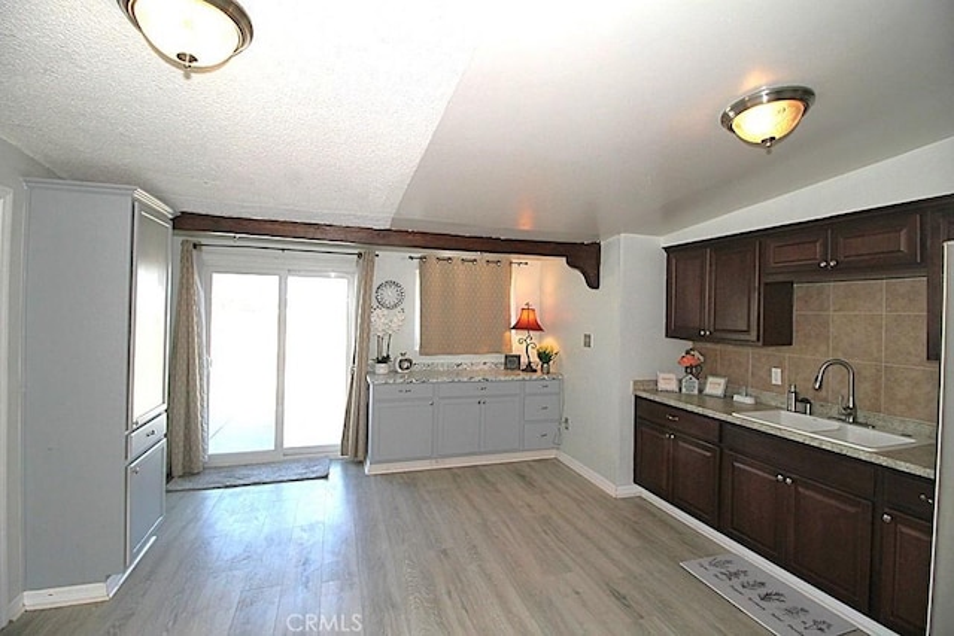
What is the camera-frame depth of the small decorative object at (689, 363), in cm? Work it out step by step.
Edge pixels: (693, 347), (693, 377)
Real size across the view ~ 26.1 cm
Size in the image = 377 - 347 = 30 px
Focal length ~ 440 px
Distance = focal length * real size / size in the image = 440 * 26.1 / 30 = 382.8 cm
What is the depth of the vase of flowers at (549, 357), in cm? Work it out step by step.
Edge pixels: (547, 344), (547, 374)
Real size across the view ~ 33.4 cm
Size in the image = 374 - 344 = 30 px
Distance = focal length * real size / size in the image = 440 * 33.4 / 30 = 489.9 cm
